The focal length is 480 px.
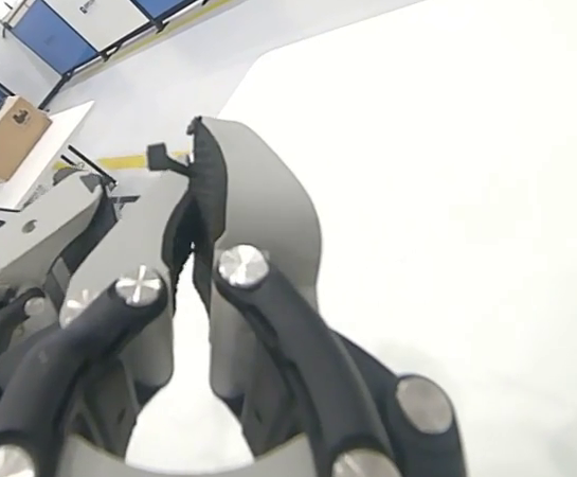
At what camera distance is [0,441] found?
6.4cm

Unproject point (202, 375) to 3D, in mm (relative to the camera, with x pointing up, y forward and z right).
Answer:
(-108, 411, -75)

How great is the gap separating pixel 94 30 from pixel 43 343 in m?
4.821

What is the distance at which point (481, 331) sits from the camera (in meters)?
0.303

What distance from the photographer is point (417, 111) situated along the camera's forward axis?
0.421m

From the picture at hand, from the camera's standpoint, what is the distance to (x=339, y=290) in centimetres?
37.8

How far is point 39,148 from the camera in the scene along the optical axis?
1.609 m

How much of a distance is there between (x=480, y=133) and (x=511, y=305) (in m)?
0.138

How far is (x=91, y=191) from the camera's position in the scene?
0.531 feet

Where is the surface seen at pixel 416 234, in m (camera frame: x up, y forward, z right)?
(0.008, 0.360, 0.089)

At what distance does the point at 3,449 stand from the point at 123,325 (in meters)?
0.025

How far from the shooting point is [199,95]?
2.536 metres

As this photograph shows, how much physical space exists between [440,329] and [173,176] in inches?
9.43

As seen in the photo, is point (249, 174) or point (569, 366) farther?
point (569, 366)

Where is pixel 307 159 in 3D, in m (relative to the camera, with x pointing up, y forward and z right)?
(0.086, 0.485, 0.016)

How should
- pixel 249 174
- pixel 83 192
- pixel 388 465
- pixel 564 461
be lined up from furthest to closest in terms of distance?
pixel 564 461
pixel 83 192
pixel 249 174
pixel 388 465

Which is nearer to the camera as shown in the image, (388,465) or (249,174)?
(388,465)

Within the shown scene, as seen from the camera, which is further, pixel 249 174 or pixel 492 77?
pixel 492 77

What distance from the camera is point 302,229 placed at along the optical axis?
103mm

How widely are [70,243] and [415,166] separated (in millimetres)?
297

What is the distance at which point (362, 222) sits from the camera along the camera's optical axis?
39.6 centimetres

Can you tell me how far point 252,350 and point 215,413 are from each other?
1.044ft

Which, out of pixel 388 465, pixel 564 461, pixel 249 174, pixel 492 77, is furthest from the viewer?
pixel 492 77
